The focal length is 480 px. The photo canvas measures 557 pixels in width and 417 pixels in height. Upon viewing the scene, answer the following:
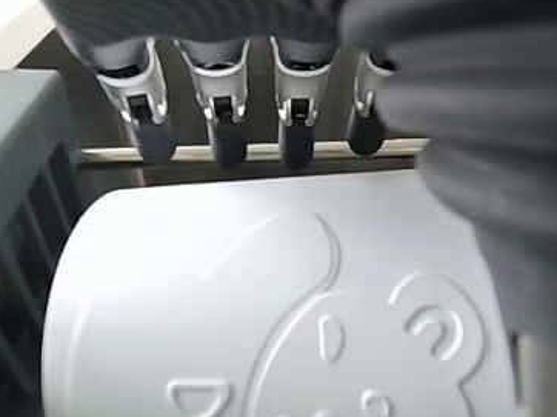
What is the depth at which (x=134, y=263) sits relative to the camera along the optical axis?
94mm

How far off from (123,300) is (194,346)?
0.016 m

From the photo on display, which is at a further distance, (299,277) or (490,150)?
(299,277)

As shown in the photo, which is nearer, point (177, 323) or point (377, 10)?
point (377, 10)

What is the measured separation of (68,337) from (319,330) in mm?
45

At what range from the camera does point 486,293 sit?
0.083m

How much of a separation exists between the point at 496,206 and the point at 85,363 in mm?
74

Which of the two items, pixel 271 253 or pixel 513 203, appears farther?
pixel 271 253

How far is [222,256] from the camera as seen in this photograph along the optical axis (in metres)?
0.092

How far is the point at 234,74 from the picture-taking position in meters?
0.136

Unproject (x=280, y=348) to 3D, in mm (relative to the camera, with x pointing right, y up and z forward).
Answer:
(0, -25, 86)

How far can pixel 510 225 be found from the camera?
6.4 cm

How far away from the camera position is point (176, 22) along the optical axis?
85 millimetres

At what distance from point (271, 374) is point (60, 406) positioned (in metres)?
0.039

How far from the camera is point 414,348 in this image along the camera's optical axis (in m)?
0.083

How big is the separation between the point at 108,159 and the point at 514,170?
0.436 feet

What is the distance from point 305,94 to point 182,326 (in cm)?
8.0

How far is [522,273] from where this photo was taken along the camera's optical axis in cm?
6.8

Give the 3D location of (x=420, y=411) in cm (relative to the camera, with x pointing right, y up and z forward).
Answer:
(2.5, -3.5, 8.3)

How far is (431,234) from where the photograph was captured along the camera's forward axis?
0.288 feet

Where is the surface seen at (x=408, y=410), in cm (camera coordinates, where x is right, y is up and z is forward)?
(2.2, -3.5, 8.3)
